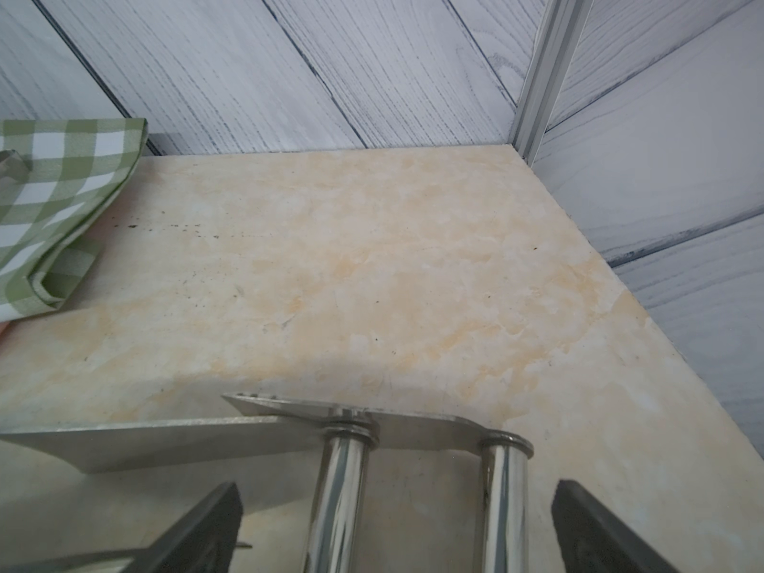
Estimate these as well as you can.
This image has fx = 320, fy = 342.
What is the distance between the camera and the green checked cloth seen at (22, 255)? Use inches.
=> 7.6
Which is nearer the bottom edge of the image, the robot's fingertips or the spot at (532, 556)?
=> the spot at (532, 556)
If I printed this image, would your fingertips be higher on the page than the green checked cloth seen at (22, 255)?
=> no
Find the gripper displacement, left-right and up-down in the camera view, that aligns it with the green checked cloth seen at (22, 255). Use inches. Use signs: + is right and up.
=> -9.0, 1.0
